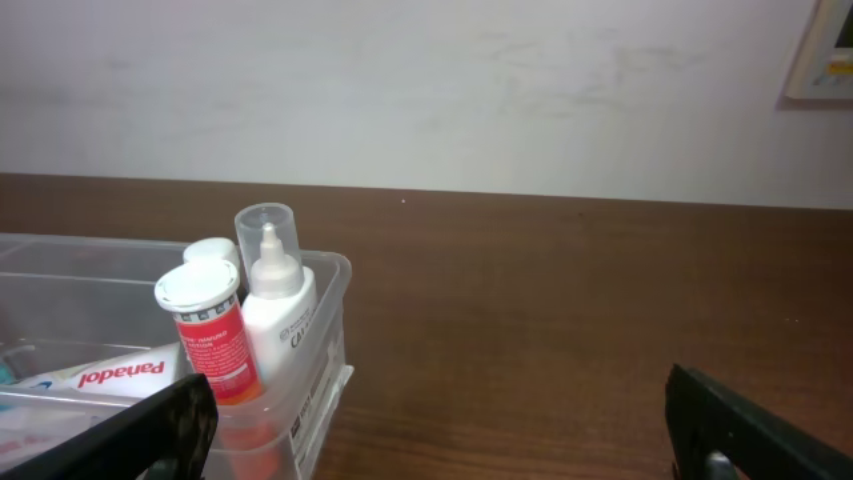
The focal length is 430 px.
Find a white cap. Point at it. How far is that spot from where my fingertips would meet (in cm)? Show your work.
Where the fingertips would meet: pixel (421, 397), depth: about 9.5 cm
White cap: pixel (276, 280), depth: about 23.7 cm
Ahead = object depth - fingertip depth = 23.7 - 9.5 = 14.2 cm
Right of the fingertips: about -8.0 cm
Down from the fingertips: about -1.2 cm
Straight-line distance = sqrt(ahead^2 + right^2 + down^2) = sqrt(14.2^2 + (-8.0)^2 + (-1.2)^2) = 16.3 cm
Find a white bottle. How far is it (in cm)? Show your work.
Position in the image: (280, 306)
Edge pixels: (263, 382), (290, 255)
Span in pixels = sqrt((290 - 263)^2 + (382 - 255)^2) = 130 px
True span: about 7.3 cm
Distance = focal length * true span / span in pixels = 430 * 7.3 / 130 = 24.1 cm
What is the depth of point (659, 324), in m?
0.370
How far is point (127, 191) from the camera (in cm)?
65.2
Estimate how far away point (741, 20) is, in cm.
48.9
